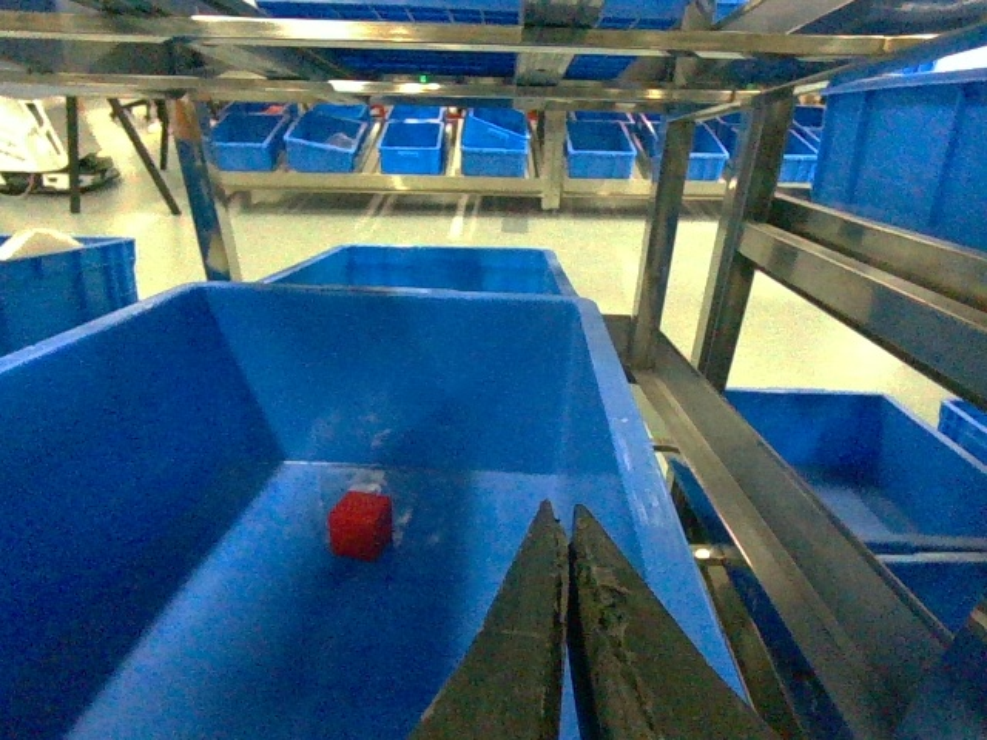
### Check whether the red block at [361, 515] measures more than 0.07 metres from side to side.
no

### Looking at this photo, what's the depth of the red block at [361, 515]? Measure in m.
0.449 metres

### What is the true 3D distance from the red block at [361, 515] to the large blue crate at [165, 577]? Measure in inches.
5.6 inches

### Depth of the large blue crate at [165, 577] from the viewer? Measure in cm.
43.1 centimetres

